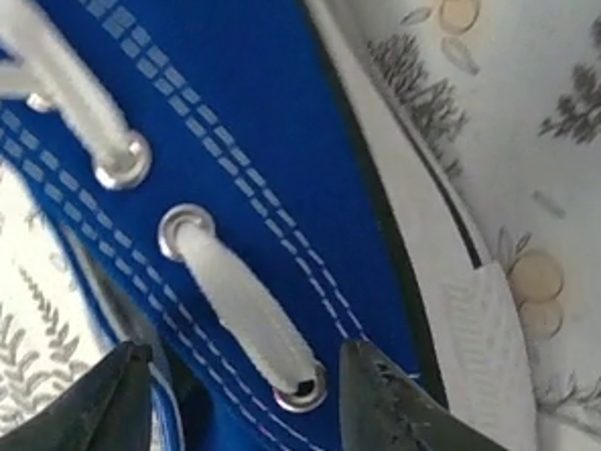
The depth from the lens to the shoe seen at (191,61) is 5.8 inches.
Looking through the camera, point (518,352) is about 6.6 inches away.
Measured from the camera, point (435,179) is 6.6 inches away.
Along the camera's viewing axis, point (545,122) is 6.4 inches out.
